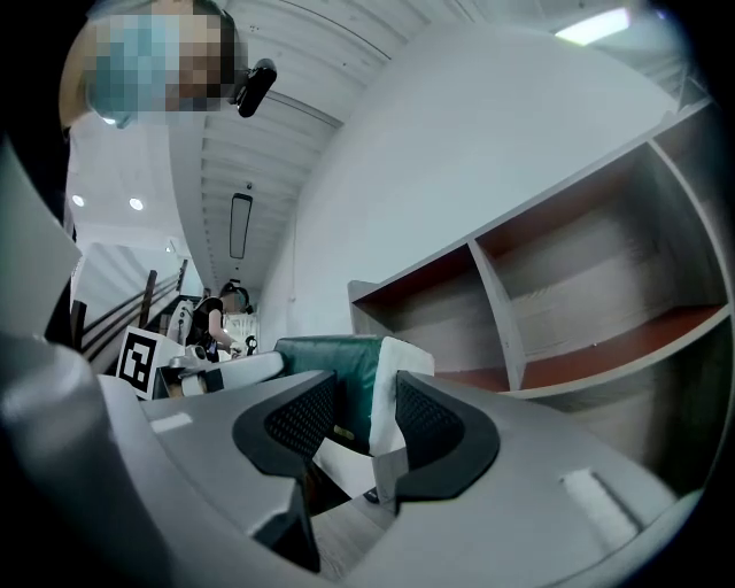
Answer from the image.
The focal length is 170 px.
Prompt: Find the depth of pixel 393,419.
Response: about 0.095 m

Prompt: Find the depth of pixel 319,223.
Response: about 1.089 m

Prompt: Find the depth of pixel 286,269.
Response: about 1.701 m

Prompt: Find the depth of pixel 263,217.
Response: about 2.047 m

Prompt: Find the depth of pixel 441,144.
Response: about 0.412 m

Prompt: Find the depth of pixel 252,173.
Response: about 1.437 m

